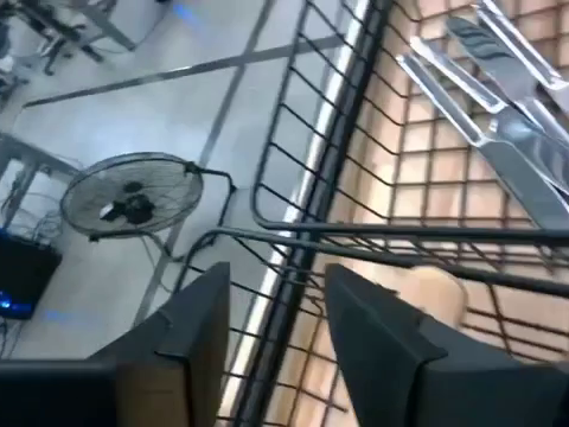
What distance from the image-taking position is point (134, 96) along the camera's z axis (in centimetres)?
262.0

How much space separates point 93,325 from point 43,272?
27.37 inches

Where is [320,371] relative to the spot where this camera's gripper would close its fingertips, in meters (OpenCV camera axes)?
(0.026, 0.096, 0.173)

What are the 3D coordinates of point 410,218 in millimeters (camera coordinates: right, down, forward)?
(93, 4, 293)

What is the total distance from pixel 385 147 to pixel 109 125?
2.77m

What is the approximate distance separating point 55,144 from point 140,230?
2.28 metres

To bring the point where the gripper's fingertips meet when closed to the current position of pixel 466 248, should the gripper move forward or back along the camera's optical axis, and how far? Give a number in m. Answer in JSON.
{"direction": "forward", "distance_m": 0.152}

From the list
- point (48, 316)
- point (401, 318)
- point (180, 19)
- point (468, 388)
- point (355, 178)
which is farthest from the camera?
point (180, 19)

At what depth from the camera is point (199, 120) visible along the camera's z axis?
202.9 centimetres

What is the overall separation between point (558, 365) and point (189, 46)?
271.4cm

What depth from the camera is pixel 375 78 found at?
1.179 ft

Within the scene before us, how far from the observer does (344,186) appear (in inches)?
13.13

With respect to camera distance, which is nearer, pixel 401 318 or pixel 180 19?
pixel 401 318

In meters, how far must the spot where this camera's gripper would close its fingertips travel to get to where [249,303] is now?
0.22

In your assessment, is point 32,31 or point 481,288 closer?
point 481,288

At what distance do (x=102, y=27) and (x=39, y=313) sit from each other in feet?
7.45

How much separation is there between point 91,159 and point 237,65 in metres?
1.33

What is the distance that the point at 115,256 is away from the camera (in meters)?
1.99

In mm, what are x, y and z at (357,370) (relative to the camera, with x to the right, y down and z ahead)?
(16, 34, 85)

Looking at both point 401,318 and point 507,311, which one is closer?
point 401,318

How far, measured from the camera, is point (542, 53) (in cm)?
28.7

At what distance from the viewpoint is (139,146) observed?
90.44 inches

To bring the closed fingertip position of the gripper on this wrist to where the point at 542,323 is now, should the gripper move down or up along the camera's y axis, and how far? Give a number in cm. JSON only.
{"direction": "down", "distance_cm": 4.1}

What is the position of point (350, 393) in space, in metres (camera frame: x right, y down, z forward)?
(0.015, 0.042, 0.090)

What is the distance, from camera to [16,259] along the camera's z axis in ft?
7.06

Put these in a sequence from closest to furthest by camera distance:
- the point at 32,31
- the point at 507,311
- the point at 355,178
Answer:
the point at 507,311 < the point at 355,178 < the point at 32,31

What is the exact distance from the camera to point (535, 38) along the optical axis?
29.4 centimetres
